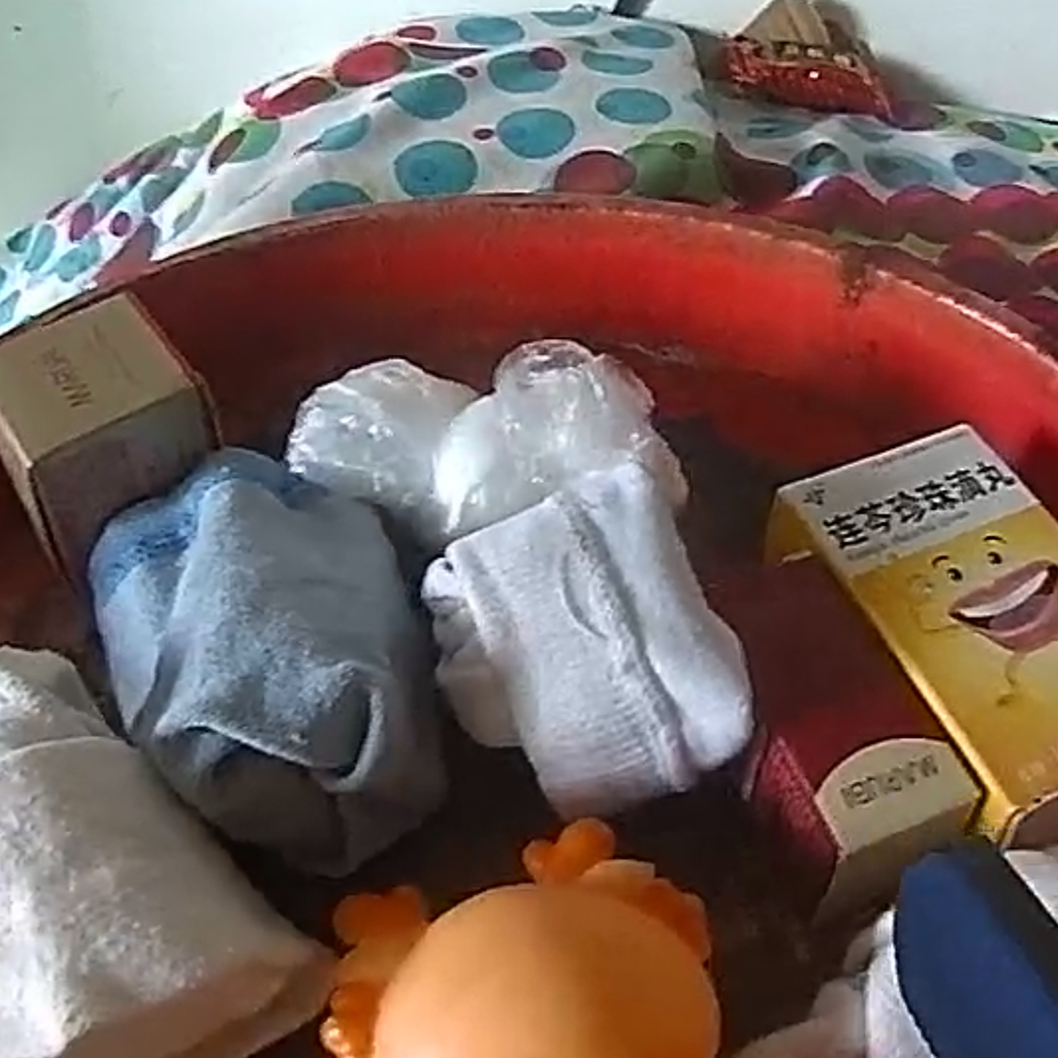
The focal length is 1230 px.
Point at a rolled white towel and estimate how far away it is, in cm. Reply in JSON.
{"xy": [76, 937], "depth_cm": 16.3}
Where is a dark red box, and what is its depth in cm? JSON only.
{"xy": [850, 798], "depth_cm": 18.7}
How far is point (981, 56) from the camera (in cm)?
40.8
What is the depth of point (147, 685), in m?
0.225
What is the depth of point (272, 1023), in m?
0.184
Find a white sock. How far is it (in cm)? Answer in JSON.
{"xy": [592, 660], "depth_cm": 19.7}
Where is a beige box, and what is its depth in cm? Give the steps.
Location: (96, 421)
Endpoints: (11, 478), (193, 375)
Size in pixels = √((193 - 11)² + (478 - 375)²) = 209 px
Physical size ≈ 4.4 cm
Depth = focal length · physical size / size in pixels = 1230 · 4.4 / 209 = 25.9 cm
